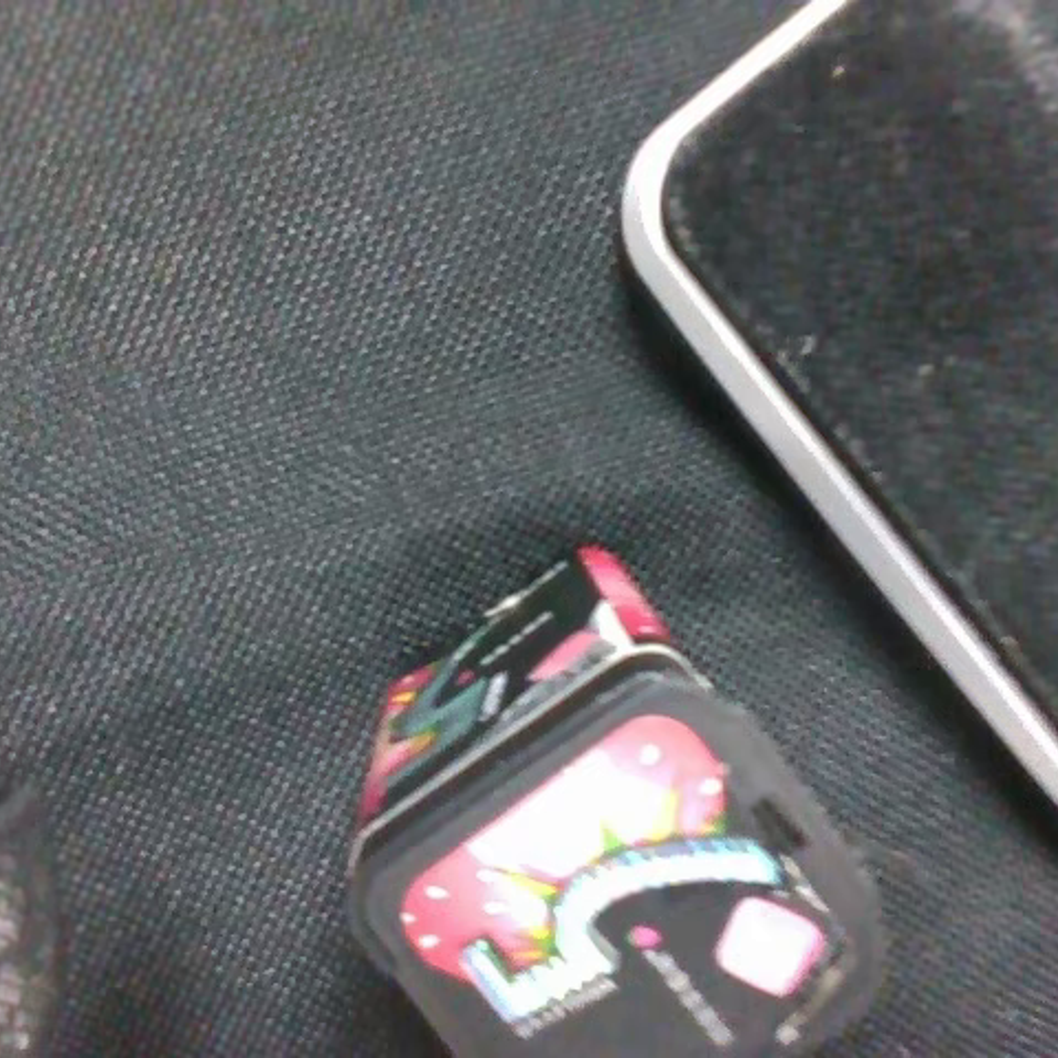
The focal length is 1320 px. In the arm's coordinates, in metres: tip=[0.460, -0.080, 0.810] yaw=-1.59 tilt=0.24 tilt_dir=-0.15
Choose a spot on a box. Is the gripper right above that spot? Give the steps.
Box: pixel (607, 871)
Spot straight below the gripper: (570, 852)
Gap right in the picture ≈ 0.004 m
Gap up in the picture ≈ -0.002 m
Picture right, in the arm's axes = (cos(yaw), sin(yaw)) = (cos(-1.59), sin(-1.59)) = (-0.019, -1.000)
Picture up, in the arm's axes = (-sin(yaw), cos(yaw)) = (1.000, -0.019)
Move = gap right · picture right + gap up · picture up = 0.004 · (-0.019, -1.000) + (-0.002) · (1.000, -0.019) = (-0.002, -0.004) m
Goal = tip + move = (0.460, -0.080) + (-0.002, -0.004) = (0.458, -0.084) m
Length of the move = √((-0.002)² + (-0.004)²) = 0.004 m
Lined up (within 0.02 m)? 0.004 < 0.02, so yes
